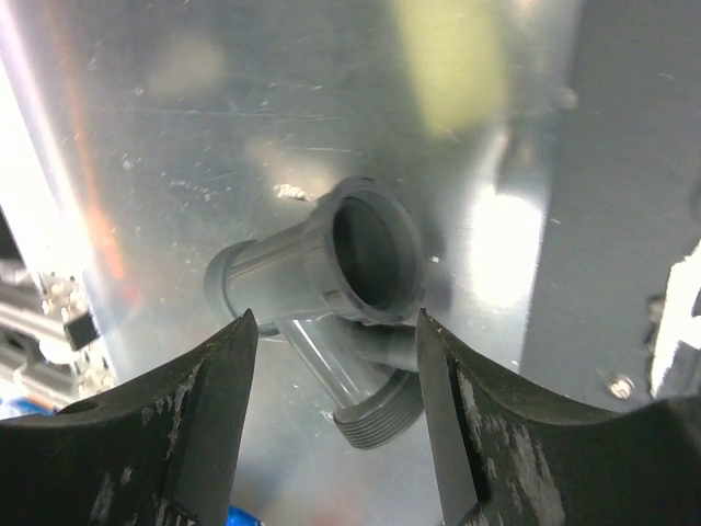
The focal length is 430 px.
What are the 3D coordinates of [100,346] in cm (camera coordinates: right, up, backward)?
(-25.9, -8.3, -43.6)

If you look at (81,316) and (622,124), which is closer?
(622,124)

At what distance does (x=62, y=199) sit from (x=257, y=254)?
9.52 inches

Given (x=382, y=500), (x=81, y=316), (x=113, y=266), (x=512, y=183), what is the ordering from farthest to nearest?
(x=81, y=316) → (x=113, y=266) → (x=382, y=500) → (x=512, y=183)

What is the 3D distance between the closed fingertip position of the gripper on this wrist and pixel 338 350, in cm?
7.6

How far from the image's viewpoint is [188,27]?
0.23m

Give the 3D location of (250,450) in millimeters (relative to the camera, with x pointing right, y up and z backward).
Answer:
(-94, -170, -391)

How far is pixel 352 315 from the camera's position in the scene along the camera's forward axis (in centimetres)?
18.4

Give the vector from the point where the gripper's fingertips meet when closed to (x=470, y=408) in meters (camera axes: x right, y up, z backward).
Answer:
(0.028, -0.007, 0.068)

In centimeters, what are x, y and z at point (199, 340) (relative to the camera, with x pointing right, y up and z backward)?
(-12.6, -6.1, -35.1)

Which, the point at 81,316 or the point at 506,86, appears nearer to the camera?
the point at 506,86

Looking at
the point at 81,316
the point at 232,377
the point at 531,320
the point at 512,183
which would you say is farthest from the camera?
the point at 81,316

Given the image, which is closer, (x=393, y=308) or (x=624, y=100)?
(x=624, y=100)

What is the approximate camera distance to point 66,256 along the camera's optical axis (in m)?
0.39

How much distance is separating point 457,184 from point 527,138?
36mm

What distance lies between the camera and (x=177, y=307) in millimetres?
346

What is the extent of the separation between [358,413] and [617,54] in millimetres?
192

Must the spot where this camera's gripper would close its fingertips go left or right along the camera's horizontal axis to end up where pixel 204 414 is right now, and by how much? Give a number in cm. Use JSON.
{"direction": "left", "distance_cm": 2.7}

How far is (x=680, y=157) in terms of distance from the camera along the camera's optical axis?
0.16 m

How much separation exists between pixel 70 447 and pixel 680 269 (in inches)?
8.38

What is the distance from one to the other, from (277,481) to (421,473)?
0.512 feet

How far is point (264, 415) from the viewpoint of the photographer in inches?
14.04

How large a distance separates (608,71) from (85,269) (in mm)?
412

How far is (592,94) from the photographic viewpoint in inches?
6.50

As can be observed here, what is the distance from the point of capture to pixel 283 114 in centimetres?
22.8

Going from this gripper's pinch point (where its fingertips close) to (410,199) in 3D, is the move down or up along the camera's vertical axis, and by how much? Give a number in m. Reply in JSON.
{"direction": "up", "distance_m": 0.053}

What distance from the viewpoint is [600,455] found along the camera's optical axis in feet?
0.14
